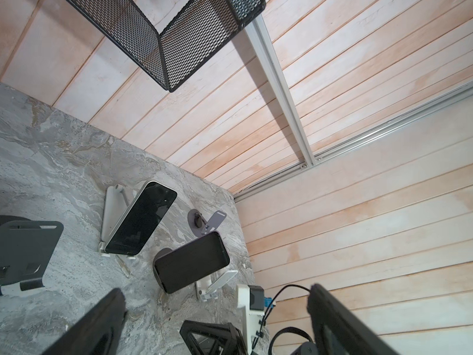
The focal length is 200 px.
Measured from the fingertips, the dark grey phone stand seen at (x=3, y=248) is 248mm away.
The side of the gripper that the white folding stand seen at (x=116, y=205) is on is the left.
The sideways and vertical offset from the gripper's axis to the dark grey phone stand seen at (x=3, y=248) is 219mm to the left and 61mm down.
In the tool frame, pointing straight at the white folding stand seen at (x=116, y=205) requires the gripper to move down.
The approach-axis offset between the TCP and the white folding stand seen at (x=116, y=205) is 284mm.
